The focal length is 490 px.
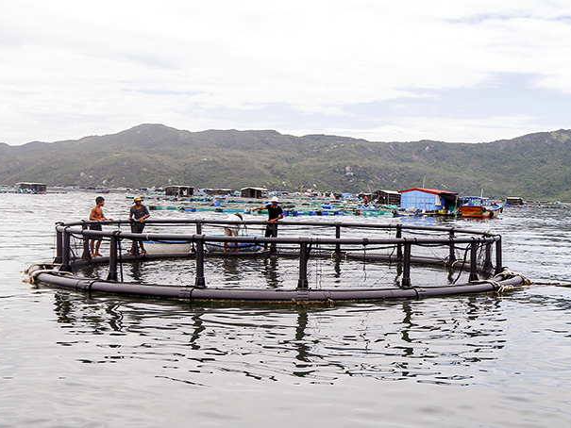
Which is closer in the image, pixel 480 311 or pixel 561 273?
pixel 480 311

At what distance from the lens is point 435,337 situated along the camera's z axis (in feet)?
29.5

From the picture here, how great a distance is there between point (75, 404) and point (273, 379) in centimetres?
249

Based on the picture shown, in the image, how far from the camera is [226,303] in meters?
10.7

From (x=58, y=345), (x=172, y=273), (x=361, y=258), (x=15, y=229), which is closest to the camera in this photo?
(x=58, y=345)

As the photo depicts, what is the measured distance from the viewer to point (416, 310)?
10.9 m

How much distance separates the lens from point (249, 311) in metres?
10.2

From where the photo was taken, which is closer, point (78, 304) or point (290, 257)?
point (78, 304)

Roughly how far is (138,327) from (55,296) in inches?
144

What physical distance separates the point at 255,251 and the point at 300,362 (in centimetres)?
1107

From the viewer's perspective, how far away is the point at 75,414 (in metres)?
5.51

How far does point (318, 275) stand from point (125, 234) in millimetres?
5946

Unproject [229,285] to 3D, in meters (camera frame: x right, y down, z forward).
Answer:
(-1.46, 1.87, 12.97)

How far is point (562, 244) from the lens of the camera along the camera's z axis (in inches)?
1334

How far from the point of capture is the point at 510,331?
380 inches

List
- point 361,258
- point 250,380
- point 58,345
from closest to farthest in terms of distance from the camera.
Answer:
point 250,380 < point 58,345 < point 361,258

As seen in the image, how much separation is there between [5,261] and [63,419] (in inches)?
602

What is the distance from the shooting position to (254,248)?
1910 cm

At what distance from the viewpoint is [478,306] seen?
454 inches

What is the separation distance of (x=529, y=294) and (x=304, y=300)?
6818 millimetres

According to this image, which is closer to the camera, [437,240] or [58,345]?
[58,345]

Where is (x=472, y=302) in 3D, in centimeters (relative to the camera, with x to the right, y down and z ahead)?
(450, 213, 1197)

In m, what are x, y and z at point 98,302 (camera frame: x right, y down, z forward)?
(-4.15, 1.96, 10.93)
